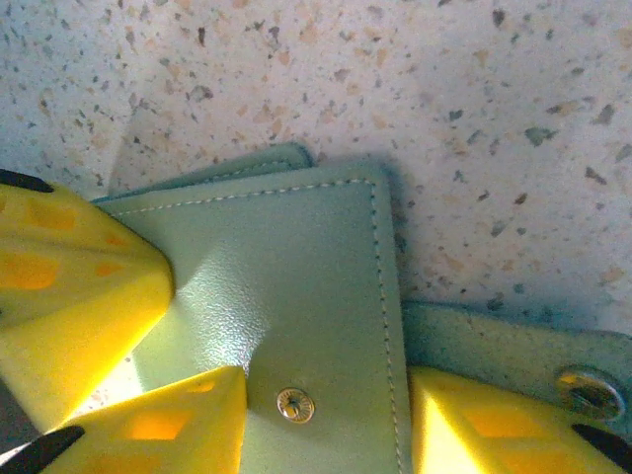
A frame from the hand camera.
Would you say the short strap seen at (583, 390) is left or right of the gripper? Right.
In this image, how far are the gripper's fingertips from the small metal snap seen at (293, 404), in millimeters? Around 8 mm.
